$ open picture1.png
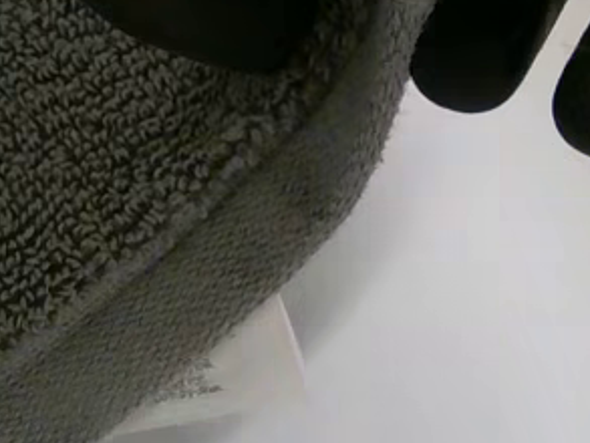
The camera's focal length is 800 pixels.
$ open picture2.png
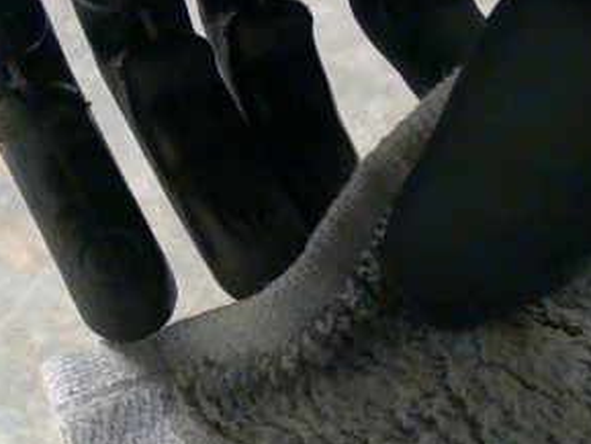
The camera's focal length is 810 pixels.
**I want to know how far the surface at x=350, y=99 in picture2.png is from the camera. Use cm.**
59.7

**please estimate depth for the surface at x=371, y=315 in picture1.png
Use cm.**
25.7

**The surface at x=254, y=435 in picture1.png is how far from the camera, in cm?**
21.3

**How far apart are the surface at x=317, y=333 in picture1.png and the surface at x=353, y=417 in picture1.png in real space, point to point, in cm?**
2.6

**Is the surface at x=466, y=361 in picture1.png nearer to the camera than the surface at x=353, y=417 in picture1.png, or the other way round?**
surface at x=353, y=417 in picture1.png

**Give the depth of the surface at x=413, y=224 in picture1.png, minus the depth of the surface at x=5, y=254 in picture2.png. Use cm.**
-25.2

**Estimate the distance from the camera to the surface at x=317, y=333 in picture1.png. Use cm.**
24.0

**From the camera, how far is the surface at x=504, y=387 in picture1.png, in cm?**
28.6

